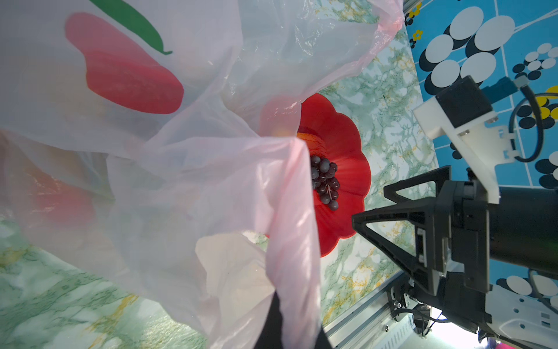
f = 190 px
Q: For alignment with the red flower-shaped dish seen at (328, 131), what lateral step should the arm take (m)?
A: Maybe 0.080 m right.
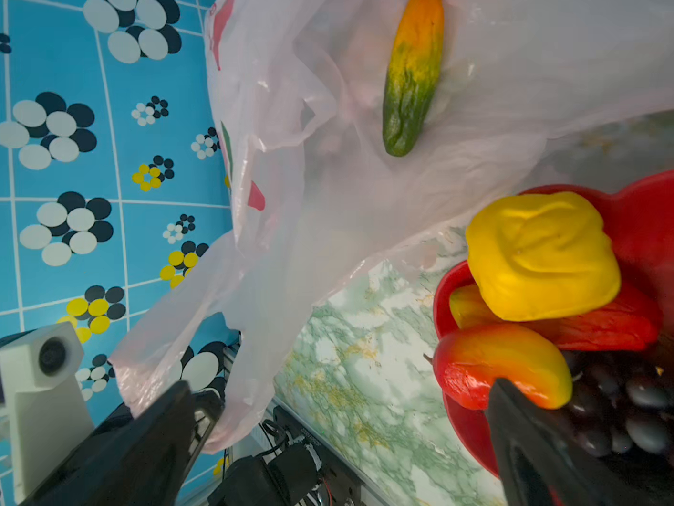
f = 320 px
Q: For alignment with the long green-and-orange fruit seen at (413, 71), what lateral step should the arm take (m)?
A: Maybe 0.065 m right.
